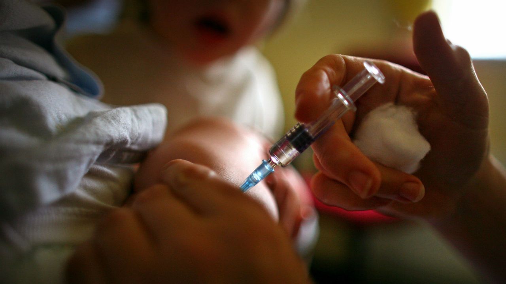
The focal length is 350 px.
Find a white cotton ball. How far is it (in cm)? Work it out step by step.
Position in the image: (392, 138)
Opposite edges: (364, 118), (421, 159)
Span in pixels = √((421 − 364)² + (159 − 118)²) = 70 px
True span ≈ 3.7 cm
Depth = focal length × true span / span in pixels = 350 × 3.7 / 70 = 18.5 cm
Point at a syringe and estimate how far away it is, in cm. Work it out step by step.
Position in the image: (316, 127)
Opposite edges: (240, 189), (378, 69)
Span in pixels = √((378 − 240)² + (189 − 69)²) = 183 px
True span ≈ 9.6 cm
Depth = focal length × true span / span in pixels = 350 × 9.6 / 183 = 18.4 cm
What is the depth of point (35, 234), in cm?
14.0
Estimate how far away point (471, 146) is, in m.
0.201
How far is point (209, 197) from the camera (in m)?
0.140
